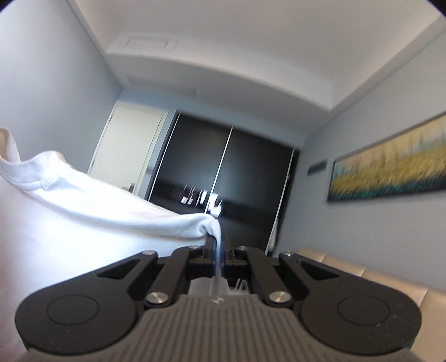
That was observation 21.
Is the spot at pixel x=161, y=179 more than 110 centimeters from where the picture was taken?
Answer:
yes
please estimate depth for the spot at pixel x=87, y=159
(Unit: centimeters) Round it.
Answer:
237
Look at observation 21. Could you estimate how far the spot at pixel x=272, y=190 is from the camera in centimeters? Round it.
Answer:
277
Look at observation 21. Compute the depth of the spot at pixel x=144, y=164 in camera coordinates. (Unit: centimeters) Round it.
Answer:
266
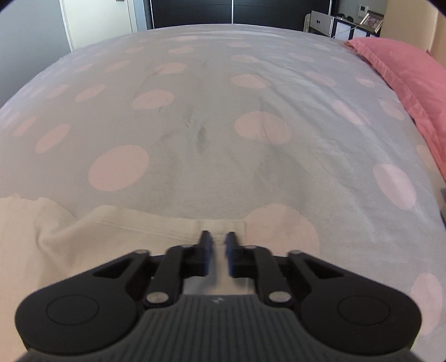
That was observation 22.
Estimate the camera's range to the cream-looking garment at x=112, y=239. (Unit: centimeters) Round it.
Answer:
14
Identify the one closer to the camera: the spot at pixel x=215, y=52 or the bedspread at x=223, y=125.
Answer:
bedspread at x=223, y=125
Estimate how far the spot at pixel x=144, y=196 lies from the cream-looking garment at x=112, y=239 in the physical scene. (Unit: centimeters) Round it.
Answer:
6
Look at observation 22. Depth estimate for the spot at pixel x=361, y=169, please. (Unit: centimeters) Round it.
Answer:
21
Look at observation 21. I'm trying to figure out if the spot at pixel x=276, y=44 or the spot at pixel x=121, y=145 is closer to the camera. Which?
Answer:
spot at pixel x=276, y=44
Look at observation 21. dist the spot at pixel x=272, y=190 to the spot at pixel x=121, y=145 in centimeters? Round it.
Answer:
218
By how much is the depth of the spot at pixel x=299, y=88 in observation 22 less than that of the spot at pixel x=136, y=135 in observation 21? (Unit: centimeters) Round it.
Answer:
234
